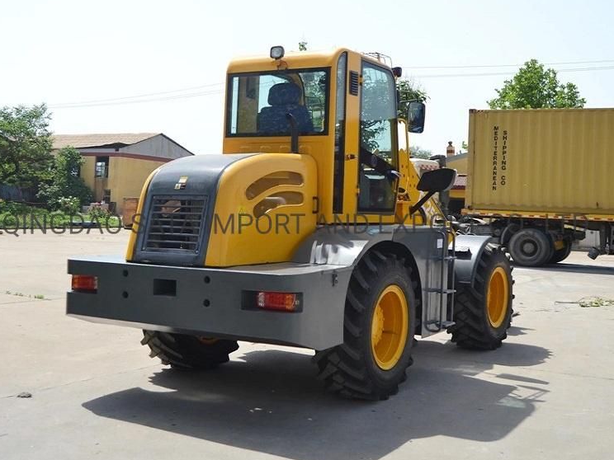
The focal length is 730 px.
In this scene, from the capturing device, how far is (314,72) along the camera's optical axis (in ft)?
20.7

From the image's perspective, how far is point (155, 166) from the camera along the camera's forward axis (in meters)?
46.5

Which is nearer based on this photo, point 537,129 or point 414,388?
point 414,388

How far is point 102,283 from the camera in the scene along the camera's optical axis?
18.7 ft

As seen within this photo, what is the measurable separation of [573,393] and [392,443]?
2285mm

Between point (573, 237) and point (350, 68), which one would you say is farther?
point (573, 237)

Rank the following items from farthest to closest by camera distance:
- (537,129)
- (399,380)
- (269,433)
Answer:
1. (537,129)
2. (399,380)
3. (269,433)

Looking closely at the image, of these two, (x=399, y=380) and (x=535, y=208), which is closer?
(x=399, y=380)

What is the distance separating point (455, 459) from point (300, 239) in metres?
2.19

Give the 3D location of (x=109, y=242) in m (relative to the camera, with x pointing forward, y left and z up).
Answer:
(23.29, 6.30, -0.41)

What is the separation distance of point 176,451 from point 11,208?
34.4 m

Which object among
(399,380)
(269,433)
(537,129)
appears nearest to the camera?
(269,433)

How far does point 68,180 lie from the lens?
43977mm

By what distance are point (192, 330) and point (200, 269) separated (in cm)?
45

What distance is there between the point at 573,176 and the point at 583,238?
76.6 inches

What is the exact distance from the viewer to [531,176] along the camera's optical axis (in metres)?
19.9

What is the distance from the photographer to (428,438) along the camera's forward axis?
5063mm

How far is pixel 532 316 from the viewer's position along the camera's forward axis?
11.0m

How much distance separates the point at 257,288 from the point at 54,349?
370 centimetres

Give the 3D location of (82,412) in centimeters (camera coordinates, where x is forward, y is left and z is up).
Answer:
(551, 169, -138)

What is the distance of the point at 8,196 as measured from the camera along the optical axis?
137 feet

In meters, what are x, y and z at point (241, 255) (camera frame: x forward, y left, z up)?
(5.55, 0.50, -0.19)

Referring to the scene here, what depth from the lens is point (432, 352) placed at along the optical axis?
8.24 metres
